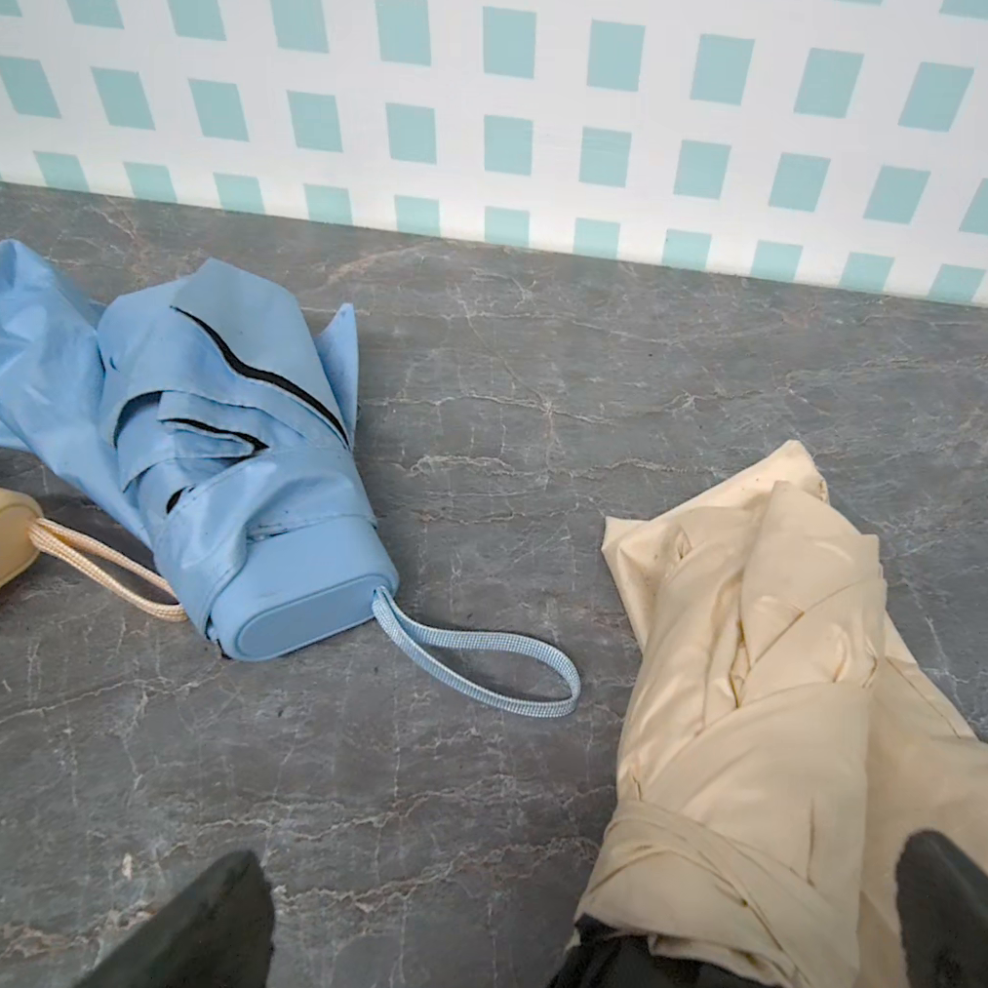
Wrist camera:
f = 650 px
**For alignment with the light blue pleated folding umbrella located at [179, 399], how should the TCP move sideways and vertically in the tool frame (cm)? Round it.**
Move the gripper 13 cm to the left and 3 cm up.

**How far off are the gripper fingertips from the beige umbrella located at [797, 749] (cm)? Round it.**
Around 7 cm, I'd say.

